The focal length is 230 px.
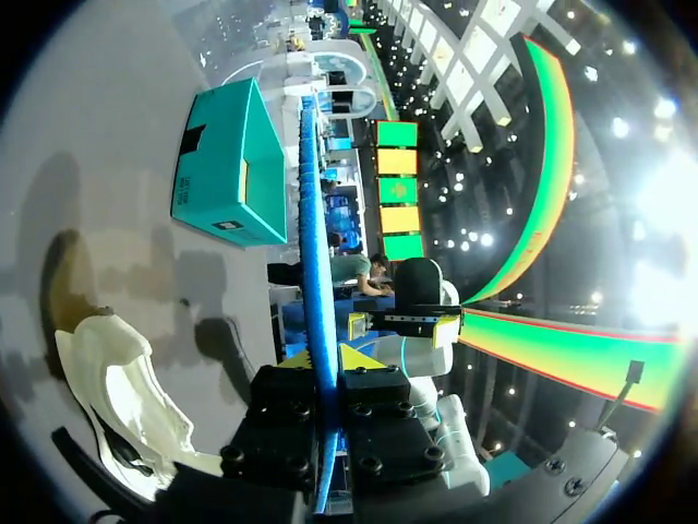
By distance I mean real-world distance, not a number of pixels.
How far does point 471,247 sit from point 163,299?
6.235 metres

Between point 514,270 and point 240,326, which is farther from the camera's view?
point 514,270

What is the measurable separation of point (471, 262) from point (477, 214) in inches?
49.09

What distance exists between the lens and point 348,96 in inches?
205.27

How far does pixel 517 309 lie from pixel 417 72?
315.57 inches

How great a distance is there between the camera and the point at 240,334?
0.584 meters

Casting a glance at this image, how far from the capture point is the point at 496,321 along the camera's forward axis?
397.8cm

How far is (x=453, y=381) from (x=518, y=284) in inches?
146.80

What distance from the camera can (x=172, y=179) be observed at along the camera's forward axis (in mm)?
318

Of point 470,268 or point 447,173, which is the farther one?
point 447,173

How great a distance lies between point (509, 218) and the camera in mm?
4000

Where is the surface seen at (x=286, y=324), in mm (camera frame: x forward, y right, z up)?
(2276, -551, -665)

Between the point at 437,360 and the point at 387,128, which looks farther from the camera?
the point at 387,128

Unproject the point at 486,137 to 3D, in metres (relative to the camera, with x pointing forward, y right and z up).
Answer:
(4.243, 3.634, 3.043)

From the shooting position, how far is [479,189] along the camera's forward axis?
4886 millimetres

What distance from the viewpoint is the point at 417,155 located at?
673.1cm

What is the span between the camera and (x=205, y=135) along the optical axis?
0.330 metres

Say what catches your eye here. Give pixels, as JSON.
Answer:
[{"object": "insole", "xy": [314, 251]}]
